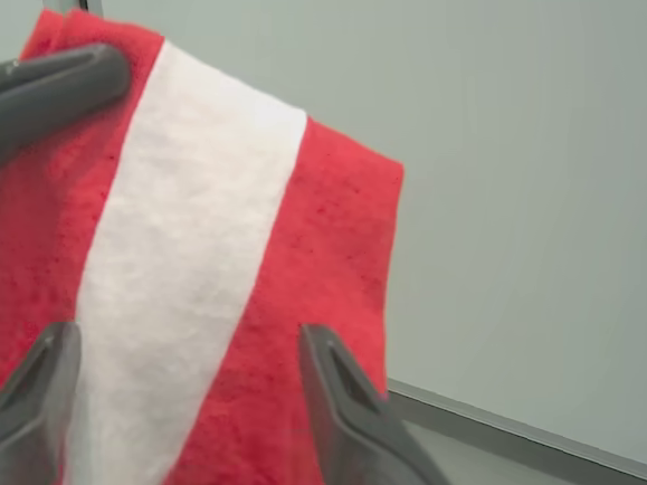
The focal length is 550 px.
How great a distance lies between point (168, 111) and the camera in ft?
0.39

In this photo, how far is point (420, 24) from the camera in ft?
1.91

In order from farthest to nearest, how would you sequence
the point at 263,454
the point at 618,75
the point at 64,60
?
the point at 618,75, the point at 263,454, the point at 64,60

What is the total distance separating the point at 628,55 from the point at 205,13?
414mm

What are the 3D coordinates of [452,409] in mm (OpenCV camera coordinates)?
(155, 210, 734)

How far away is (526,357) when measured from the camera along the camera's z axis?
0.67 meters

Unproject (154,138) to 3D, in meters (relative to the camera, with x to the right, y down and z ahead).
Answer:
(-0.036, -0.023, 0.118)

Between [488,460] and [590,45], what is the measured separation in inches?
19.10

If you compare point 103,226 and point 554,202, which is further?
point 554,202

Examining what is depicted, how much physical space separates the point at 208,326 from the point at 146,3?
672 mm

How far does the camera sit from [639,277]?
1.963 ft

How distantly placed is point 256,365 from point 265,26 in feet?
1.91

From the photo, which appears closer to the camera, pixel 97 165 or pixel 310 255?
pixel 97 165

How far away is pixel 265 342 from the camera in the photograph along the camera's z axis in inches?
4.88

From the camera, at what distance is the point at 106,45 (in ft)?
0.37

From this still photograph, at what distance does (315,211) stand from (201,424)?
0.06 metres

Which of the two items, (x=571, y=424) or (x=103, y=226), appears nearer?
(x=103, y=226)

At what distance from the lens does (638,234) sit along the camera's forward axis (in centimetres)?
58.6

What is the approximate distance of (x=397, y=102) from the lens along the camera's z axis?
61.8 centimetres

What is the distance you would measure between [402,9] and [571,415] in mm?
465

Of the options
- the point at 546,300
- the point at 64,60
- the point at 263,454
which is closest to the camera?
the point at 64,60

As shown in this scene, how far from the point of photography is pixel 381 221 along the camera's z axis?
0.470 ft

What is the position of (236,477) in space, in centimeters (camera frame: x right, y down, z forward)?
(-1.9, 5.4, 12.1)
